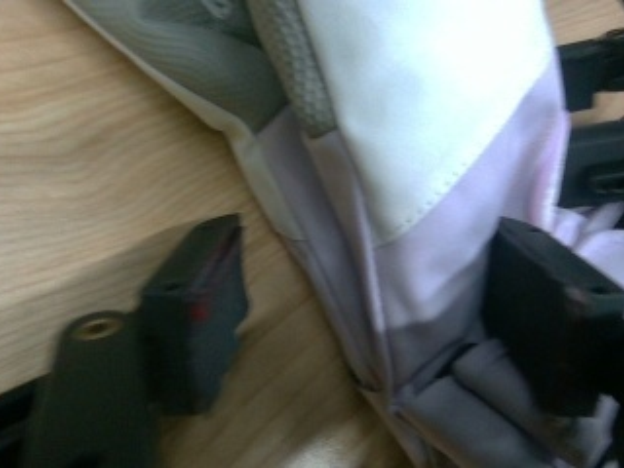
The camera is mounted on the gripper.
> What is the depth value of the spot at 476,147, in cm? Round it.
10
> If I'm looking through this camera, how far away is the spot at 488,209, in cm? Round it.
9
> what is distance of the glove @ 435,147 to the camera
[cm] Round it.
9
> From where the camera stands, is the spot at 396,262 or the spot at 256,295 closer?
spot at 396,262
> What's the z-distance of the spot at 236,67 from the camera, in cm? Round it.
10
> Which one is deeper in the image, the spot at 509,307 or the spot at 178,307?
spot at 509,307
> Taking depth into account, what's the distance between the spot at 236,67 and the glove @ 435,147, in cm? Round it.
5
